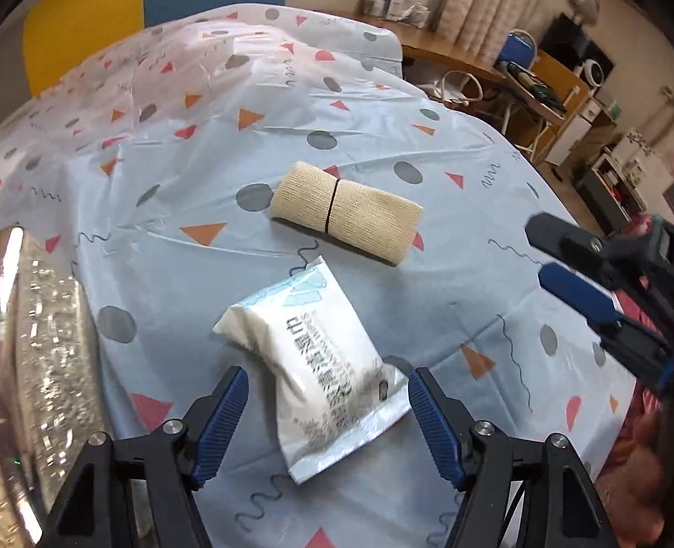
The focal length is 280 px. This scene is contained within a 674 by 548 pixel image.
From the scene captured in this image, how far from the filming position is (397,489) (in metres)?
0.13

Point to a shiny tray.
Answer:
(19, 364)

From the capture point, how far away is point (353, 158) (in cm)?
26.5

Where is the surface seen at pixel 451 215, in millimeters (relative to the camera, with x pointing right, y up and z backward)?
(111, 58, -254)

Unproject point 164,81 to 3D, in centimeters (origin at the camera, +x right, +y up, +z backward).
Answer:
(-23.8, 28.1, -27.2)

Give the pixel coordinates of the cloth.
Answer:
(421, 296)

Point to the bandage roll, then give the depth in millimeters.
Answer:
[346,211], 196 millimeters

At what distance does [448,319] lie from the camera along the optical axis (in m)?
0.20

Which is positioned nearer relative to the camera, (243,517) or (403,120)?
(243,517)

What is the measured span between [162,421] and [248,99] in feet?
0.98

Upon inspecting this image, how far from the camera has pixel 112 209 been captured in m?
0.19

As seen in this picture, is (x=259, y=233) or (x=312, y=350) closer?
(x=312, y=350)

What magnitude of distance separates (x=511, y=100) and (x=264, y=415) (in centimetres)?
165.6

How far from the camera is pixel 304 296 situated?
151 millimetres

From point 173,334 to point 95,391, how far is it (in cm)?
6.7

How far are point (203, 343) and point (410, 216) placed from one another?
0.17 metres

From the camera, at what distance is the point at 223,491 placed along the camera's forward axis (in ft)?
0.38

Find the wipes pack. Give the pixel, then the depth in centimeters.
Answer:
[314, 378], 13.3 centimeters

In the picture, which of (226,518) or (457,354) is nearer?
(226,518)

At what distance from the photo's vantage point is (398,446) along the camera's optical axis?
148 mm

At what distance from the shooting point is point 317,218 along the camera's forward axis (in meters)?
0.20
